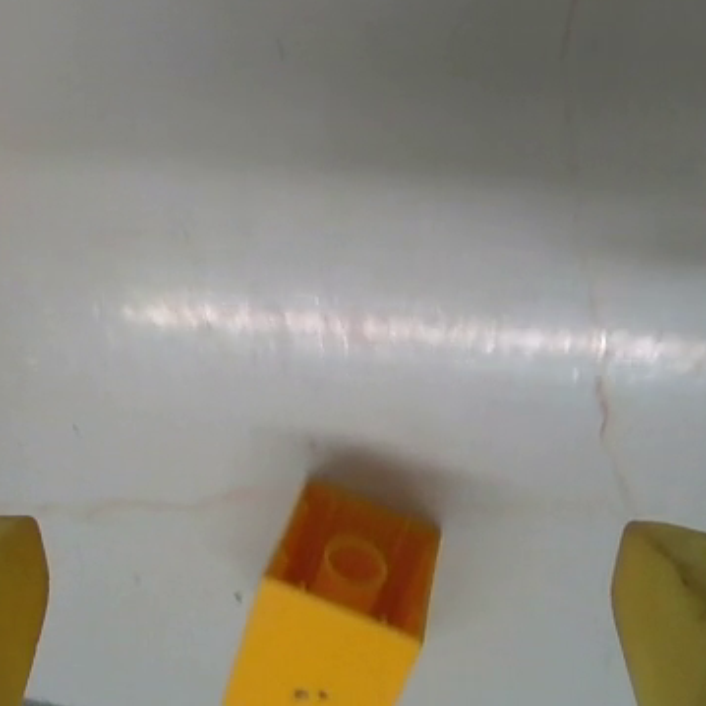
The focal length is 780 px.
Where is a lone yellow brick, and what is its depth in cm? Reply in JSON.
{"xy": [339, 606], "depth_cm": 14.1}
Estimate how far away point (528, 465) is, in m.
0.155
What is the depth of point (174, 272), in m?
0.160
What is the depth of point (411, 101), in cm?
13.6
